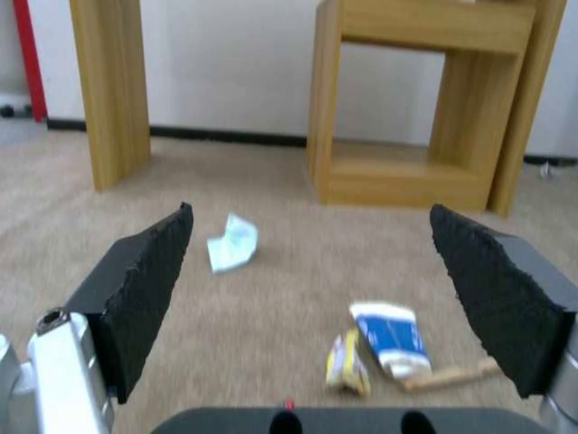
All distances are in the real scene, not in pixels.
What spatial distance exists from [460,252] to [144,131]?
4.194ft

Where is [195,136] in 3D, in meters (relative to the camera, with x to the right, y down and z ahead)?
(-0.481, -0.305, 1.467)

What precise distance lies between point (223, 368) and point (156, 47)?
1.333 meters

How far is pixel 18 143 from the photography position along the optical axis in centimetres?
121.5

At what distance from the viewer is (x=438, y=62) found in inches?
57.47

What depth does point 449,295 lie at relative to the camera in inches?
24.11

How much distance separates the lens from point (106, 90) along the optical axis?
89.2 cm

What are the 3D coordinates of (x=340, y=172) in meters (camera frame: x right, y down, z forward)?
(0.158, -0.106, 0.921)

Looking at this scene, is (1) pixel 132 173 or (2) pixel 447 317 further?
(1) pixel 132 173

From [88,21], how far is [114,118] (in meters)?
0.223

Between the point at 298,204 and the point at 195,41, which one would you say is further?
the point at 195,41

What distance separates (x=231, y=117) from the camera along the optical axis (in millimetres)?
1466

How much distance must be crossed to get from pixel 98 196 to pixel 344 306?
77.1 centimetres

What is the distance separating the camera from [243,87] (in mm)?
1438

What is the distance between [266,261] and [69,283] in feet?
1.260

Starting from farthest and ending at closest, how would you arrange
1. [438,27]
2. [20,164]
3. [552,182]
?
1. [552,182]
2. [20,164]
3. [438,27]

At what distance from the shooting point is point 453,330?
1.734 ft

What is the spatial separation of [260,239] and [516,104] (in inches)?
34.45

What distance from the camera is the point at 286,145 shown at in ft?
4.958

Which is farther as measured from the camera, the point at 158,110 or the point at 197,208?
the point at 158,110

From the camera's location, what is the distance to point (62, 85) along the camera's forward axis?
1.368 metres

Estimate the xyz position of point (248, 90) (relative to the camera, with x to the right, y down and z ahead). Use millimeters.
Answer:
(-209, -473, 1442)

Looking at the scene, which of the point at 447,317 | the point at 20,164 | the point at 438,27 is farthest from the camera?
the point at 20,164
